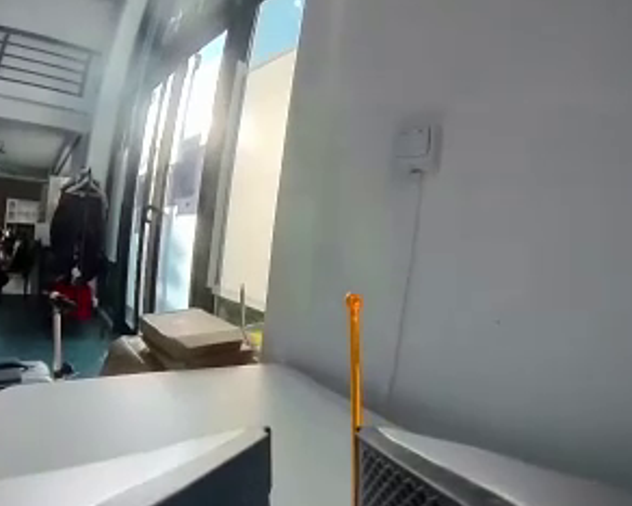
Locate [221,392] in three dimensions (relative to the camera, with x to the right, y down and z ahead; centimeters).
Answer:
(-18.0, 26.4, 57.7)

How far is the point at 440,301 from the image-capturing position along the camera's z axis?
54.9cm

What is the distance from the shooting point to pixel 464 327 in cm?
51.4

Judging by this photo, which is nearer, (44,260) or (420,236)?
(420,236)

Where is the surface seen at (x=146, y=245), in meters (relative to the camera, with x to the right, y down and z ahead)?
(-1.227, -0.063, 2.215)

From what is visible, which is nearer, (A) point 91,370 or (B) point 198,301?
(B) point 198,301

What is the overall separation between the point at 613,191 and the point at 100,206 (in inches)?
140.28

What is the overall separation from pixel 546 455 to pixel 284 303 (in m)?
0.627

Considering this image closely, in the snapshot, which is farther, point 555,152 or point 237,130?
point 237,130

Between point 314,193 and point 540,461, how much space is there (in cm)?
69.6

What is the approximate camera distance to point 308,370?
2.434 feet

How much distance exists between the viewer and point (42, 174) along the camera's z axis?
383.3 cm

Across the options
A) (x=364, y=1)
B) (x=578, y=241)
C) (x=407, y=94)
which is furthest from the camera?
(x=364, y=1)

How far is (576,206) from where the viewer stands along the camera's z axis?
0.408 metres

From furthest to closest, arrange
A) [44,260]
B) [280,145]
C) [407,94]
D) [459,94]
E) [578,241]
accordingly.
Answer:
[44,260] > [280,145] > [407,94] > [459,94] > [578,241]

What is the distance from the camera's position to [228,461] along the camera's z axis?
7.7cm

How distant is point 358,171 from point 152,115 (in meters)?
2.632

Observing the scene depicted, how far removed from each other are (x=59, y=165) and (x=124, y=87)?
1671 mm

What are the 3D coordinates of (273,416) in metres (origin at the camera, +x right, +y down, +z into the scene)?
(-0.072, 0.276, 0.513)

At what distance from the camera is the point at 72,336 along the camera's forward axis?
2452 mm

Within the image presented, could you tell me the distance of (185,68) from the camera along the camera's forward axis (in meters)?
2.167

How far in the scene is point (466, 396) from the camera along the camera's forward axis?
0.494 m

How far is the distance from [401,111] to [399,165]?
0.116 m
